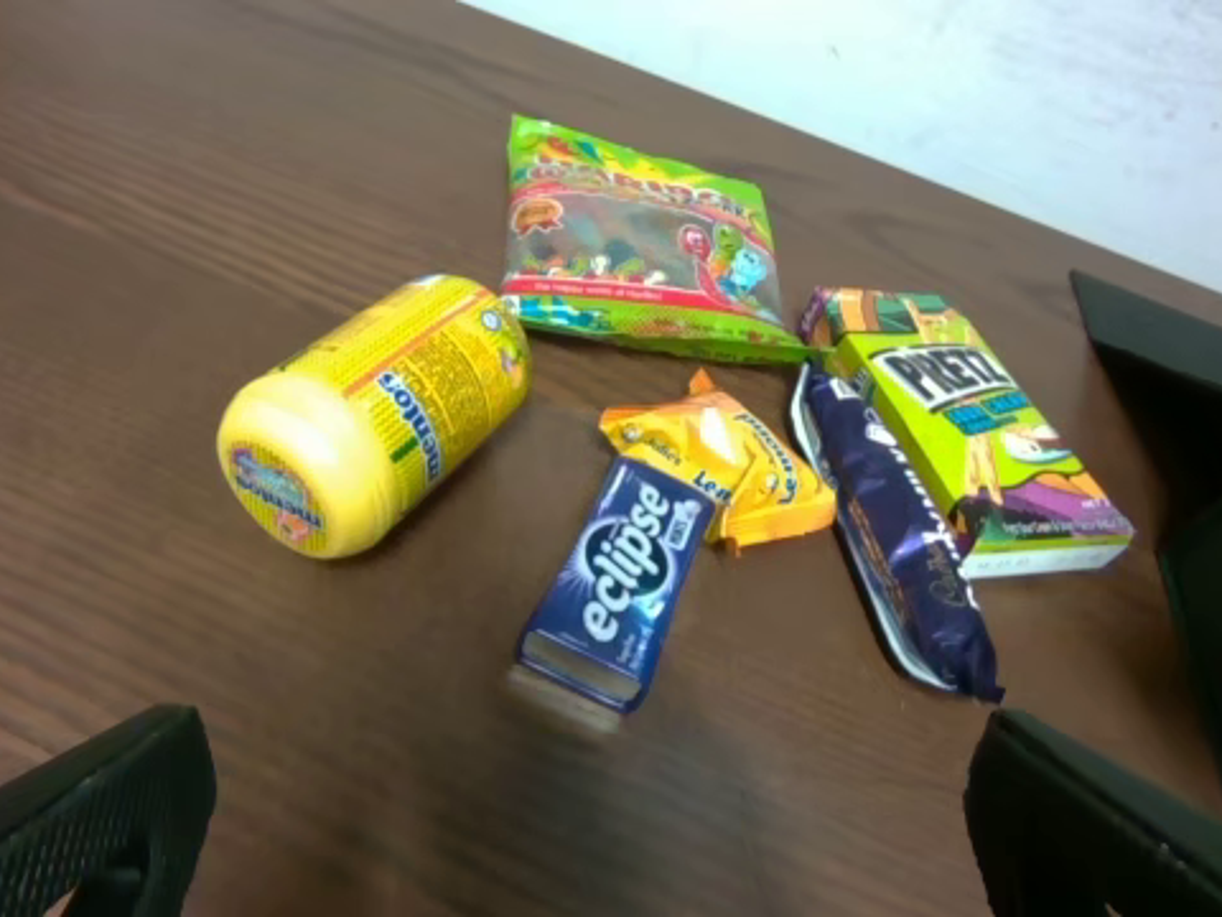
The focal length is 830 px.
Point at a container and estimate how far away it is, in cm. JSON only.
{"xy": [365, 419], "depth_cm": 22.4}
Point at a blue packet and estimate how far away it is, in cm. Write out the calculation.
Position in the image: (596, 625)
Edges: (570, 558), (673, 608)
Apparent size = sqrt((673 - 570)^2 + (608 - 558)^2) = 114 px
Physical size: about 3.4 cm
Distance = focal length * physical size / apparent size = 830 * 3.4 / 114 = 24.8 cm
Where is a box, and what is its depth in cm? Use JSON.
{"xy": [1039, 523], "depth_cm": 30.3}
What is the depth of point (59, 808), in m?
0.070
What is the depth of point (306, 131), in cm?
41.2
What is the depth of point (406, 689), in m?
0.234
